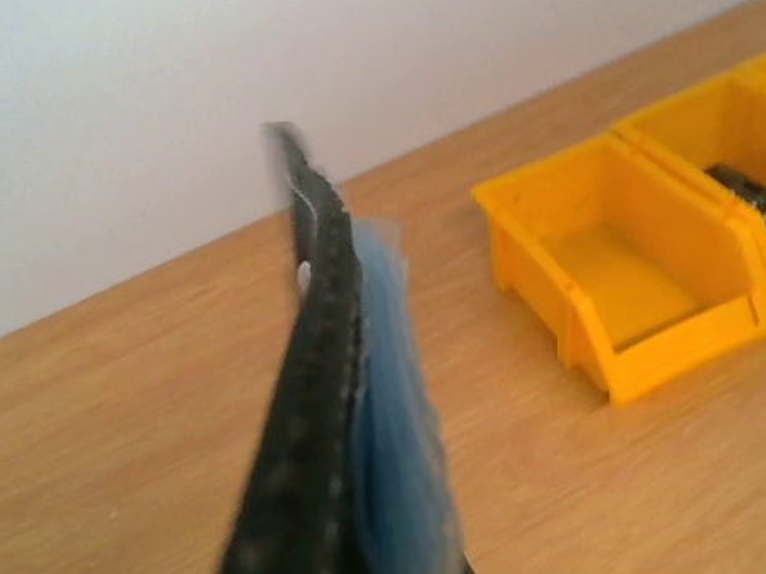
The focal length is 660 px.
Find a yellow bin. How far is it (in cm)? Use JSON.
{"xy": [646, 282], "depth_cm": 47.7}
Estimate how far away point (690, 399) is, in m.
0.407
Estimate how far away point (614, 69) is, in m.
0.700
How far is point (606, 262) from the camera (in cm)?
50.1
